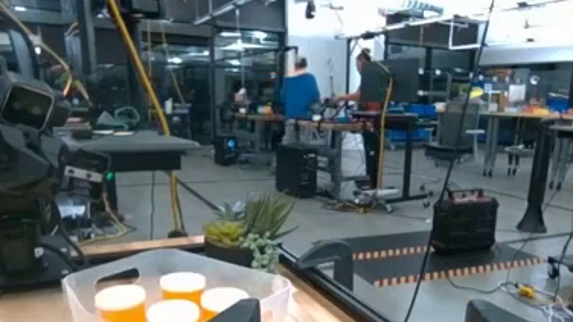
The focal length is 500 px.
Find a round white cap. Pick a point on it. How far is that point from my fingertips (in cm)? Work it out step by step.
Where the fingertips would meet: at (370, 317), depth ≈ 10.9 cm
Round white cap: at (124, 296), depth ≈ 47.9 cm
Forward = object depth - fingertip depth = 47.9 - 10.9 = 37.0 cm
Right of the fingertips ≈ -20.2 cm
Down from the fingertips ≈ 4.3 cm
Straight-line distance = √(forward² + right² + down²) = √(37.0² + (-20.2)² + 4.3²) = 42.4 cm
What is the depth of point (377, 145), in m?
5.104
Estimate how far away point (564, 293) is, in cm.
290.3
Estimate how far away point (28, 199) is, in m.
0.600
